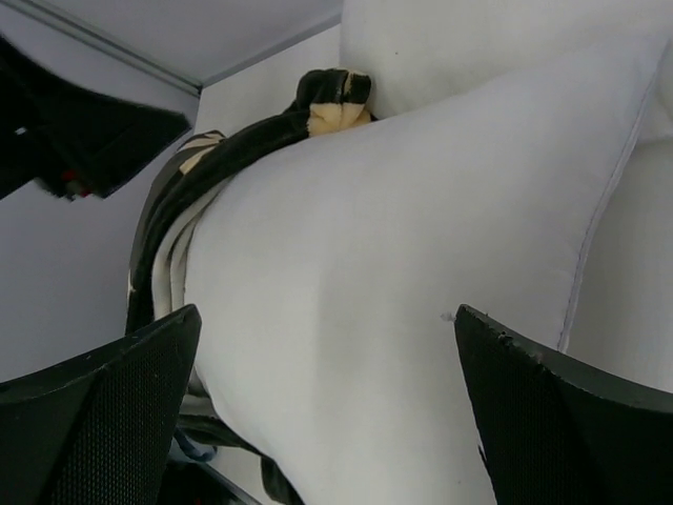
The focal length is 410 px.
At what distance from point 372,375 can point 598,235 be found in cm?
24.0

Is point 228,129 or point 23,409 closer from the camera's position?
point 23,409

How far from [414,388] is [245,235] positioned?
0.169 meters

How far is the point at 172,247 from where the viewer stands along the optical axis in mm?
370

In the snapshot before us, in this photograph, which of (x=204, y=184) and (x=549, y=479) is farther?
(x=204, y=184)

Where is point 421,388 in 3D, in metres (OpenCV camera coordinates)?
(0.041, 0.065, 0.201)

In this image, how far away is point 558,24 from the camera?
0.242 meters

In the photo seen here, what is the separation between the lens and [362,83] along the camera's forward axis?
33.0 centimetres

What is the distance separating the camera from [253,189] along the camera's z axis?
0.320 m

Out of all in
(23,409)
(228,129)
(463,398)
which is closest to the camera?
(23,409)

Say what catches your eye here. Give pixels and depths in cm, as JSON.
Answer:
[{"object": "pillowcase", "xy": [315, 231], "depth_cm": 25.7}, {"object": "bare pillow", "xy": [400, 264], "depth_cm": 21.6}]

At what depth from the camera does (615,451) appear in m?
0.066

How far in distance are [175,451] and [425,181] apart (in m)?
0.656

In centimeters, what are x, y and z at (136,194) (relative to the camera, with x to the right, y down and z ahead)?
(-42.9, -13.3, 87.8)

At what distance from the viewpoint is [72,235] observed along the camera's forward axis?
798mm

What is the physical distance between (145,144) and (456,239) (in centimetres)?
21.2

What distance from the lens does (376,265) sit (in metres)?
0.224

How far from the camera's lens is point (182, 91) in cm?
93.5
